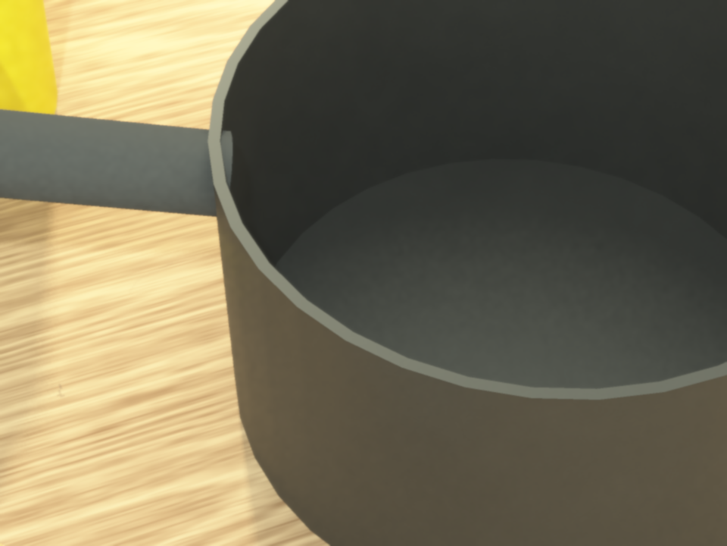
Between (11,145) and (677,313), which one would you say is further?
(677,313)

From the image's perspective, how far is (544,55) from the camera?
0.552 metres

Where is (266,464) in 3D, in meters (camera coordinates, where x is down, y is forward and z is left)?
(0.052, 0.502, 0.026)

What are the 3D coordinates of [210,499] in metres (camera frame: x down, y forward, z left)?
(0.061, 0.503, 0.042)

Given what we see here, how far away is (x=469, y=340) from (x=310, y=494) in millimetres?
79

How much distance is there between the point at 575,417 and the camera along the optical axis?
1.353 ft

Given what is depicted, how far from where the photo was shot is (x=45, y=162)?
1.473ft

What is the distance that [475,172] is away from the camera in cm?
58.0

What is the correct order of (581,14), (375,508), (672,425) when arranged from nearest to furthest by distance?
(672,425) < (375,508) < (581,14)

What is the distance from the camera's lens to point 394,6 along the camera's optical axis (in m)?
0.527

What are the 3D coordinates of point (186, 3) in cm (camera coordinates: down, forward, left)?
(-9.3, 63.7, 6.1)

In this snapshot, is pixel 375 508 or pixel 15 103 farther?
pixel 15 103

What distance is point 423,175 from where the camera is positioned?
1.898ft

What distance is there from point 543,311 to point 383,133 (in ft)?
0.240

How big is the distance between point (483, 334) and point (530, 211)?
0.169 ft

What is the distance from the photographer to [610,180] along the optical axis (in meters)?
0.578

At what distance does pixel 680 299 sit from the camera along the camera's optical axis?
546 millimetres

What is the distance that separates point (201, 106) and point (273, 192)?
8.2 centimetres

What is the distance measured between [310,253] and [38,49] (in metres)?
0.107

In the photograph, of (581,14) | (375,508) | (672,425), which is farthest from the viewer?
(581,14)

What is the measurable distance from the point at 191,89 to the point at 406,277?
0.110m

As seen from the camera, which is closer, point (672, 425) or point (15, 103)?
point (672, 425)

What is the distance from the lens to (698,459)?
0.437 m
